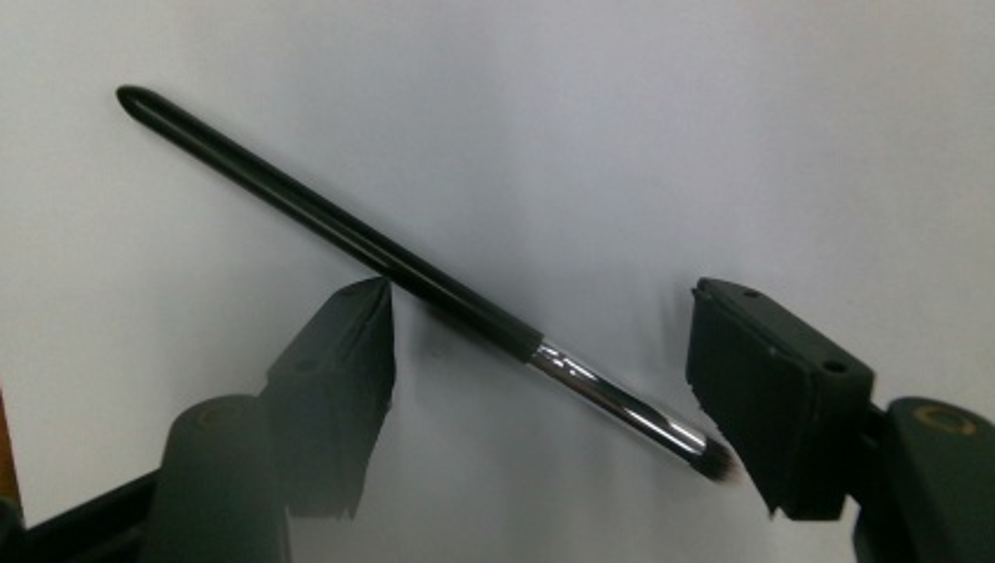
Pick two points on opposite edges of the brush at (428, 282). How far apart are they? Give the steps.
Physical size ≈ 15.3 cm
Edge pixels: (118, 90), (730, 470)
Size in pixels = √((730 − 118)² + (470 − 90)²) = 720 px
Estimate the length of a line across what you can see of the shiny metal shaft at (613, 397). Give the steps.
Physical size ≈ 4.2 cm
Edge pixels: (536, 350), (702, 451)
Size in pixels = √((702 − 536)² + (451 − 350)²) = 194 px
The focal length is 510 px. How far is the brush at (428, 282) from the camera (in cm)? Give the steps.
Distance = focal length × physical size / size in pixels = 510 × 15.3 / 720 = 10.8 cm
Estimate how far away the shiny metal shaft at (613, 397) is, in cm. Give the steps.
Distance = focal length × physical size / size in pixels = 510 × 4.2 / 194 = 11.0 cm
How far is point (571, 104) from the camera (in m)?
0.105
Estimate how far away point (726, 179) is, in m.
0.105
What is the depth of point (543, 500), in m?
0.116
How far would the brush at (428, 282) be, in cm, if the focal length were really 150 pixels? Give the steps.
Distance = focal length × physical size / size in pixels = 150 × 15.3 / 720 = 3.2 cm
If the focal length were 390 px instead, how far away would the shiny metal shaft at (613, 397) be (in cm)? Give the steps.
Distance = focal length × physical size / size in pixels = 390 × 4.2 / 194 = 8.4 cm
